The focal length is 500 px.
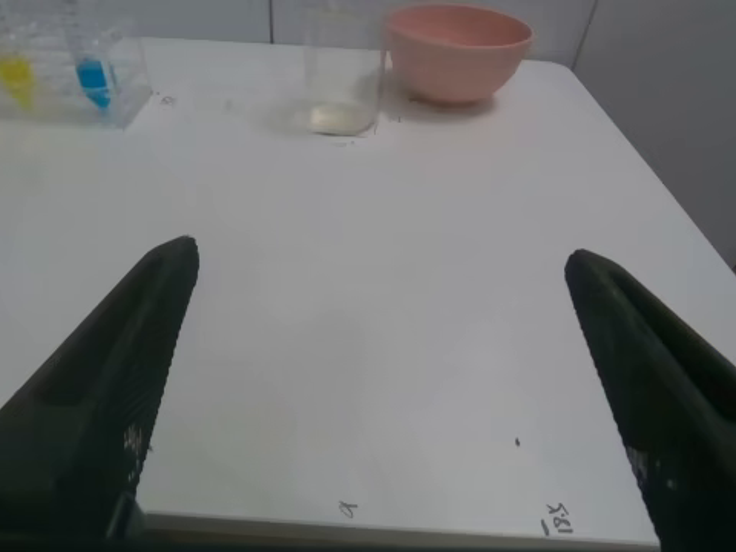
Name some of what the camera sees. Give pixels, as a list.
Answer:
- beaker (344, 77)

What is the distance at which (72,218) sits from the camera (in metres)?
0.35

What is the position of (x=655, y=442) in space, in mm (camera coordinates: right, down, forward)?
(50, 29, 88)

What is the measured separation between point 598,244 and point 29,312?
1.252 ft

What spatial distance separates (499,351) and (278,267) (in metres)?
0.15

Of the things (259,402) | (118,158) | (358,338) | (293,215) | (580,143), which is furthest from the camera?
(580,143)

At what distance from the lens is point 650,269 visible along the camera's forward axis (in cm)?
35.7

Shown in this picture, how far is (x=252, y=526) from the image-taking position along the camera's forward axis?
0.21 meters

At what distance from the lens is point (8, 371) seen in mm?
250

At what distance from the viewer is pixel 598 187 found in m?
0.43

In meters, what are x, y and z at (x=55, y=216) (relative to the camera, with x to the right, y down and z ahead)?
(-0.228, -0.043, 0.349)

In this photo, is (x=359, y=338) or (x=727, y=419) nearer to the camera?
(x=727, y=419)

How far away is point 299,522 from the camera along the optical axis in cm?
20.7

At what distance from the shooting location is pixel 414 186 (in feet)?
1.35

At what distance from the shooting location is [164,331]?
3.81 inches

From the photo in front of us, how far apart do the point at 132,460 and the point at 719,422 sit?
0.303ft

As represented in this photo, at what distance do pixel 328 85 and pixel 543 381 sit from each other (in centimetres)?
31.5

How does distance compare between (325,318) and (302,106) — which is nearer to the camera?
(325,318)
